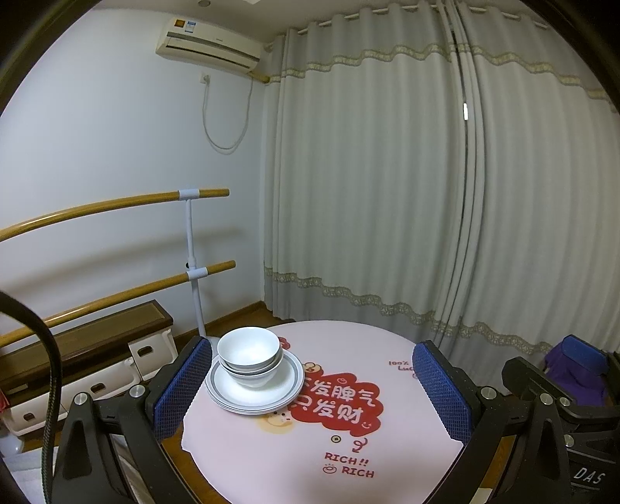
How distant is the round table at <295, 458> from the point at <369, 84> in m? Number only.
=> 1.573
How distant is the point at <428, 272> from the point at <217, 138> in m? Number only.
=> 1.611
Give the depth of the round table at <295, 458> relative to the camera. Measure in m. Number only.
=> 0.286
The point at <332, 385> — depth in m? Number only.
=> 0.450
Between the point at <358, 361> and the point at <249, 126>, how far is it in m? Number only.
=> 1.819
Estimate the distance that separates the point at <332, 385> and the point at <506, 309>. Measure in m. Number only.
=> 1.058
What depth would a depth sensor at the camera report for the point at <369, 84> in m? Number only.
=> 1.033
